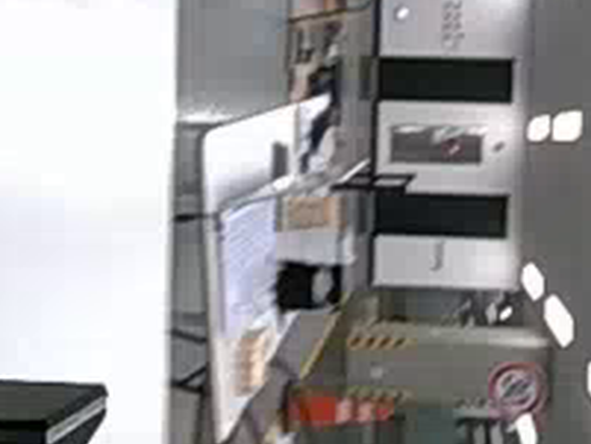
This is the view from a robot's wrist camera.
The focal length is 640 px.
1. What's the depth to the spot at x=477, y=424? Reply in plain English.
Close to 11.92 m.
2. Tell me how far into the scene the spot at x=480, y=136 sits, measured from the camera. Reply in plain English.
10.31 m from the camera.
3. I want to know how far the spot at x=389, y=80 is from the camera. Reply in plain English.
10.59 m, roughly.
